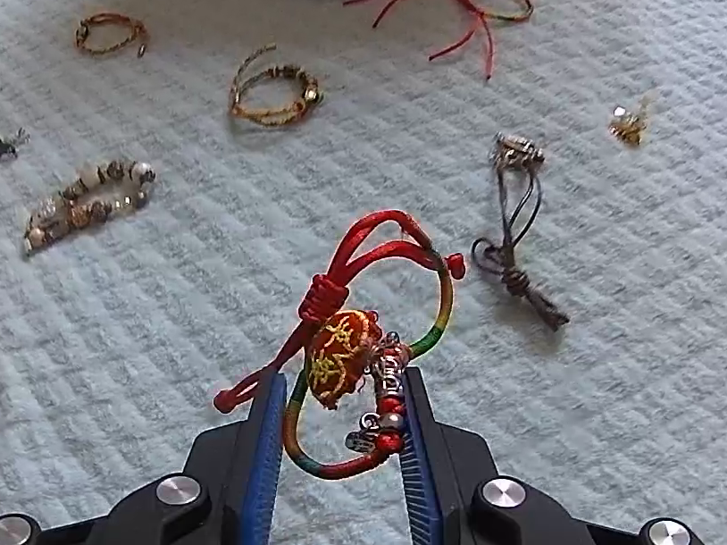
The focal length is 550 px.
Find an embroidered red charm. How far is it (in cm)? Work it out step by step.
Position in the image: (338, 360)
Opposite edges: (318, 399), (362, 310)
Apparent size = √((362 - 318)² + (399 - 310)²) = 99 px
Physical size ≈ 2.2 cm
Distance from the camera = focal length × physical size / apparent size = 550 × 2.2 / 99 = 12.2 cm
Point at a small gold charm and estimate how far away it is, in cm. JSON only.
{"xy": [629, 120], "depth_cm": 27.8}
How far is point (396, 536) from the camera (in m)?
0.187
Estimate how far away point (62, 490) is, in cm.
20.2
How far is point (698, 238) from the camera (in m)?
0.237
